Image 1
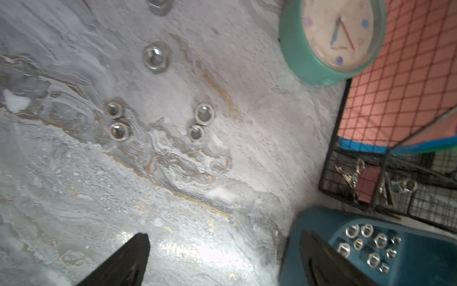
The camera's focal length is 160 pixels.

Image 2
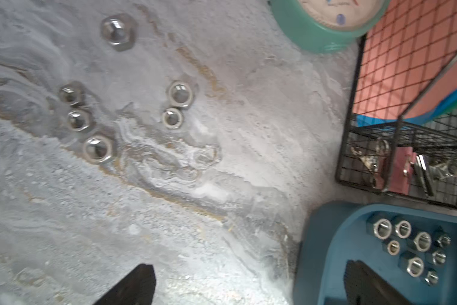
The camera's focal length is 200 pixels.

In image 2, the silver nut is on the left.
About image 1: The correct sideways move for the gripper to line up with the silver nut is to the left.
